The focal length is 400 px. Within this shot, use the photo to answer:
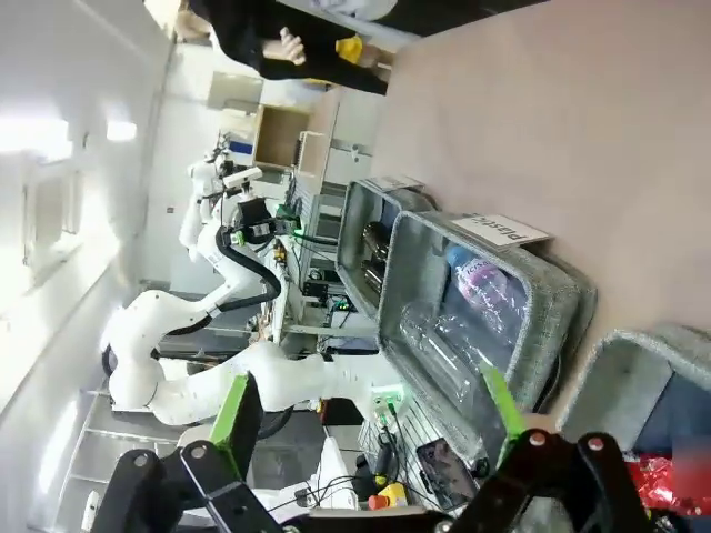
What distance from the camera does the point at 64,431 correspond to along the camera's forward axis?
2.940 metres

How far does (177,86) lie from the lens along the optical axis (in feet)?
15.617

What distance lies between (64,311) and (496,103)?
3.856 metres

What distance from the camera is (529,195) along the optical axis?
0.458 m

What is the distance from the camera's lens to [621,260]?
1.065 feet

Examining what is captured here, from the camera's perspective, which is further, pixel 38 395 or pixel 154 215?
pixel 154 215

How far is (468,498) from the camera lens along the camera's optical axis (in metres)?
0.591

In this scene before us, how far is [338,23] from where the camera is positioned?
922 mm

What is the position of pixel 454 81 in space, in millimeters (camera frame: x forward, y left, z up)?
(636, -172, 338)

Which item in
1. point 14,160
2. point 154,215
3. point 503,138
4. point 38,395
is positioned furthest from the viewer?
point 154,215

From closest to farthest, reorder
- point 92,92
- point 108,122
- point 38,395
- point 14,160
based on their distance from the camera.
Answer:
point 14,160, point 38,395, point 92,92, point 108,122

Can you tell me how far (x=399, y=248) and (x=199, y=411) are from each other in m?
0.611

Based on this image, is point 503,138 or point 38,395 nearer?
point 503,138

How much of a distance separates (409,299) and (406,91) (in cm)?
48.2

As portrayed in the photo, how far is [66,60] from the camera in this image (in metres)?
2.248

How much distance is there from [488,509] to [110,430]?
441.5cm

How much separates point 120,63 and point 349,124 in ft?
9.572

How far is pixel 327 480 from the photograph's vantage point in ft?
3.729

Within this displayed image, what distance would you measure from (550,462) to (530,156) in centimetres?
45.0

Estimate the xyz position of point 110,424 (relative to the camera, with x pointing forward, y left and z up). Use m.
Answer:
(3.413, 2.517, -1.530)

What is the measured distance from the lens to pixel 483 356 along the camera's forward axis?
504mm

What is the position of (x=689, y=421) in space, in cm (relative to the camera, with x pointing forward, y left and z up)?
(22.7, -26.4, -11.6)

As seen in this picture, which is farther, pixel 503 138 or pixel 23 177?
pixel 23 177
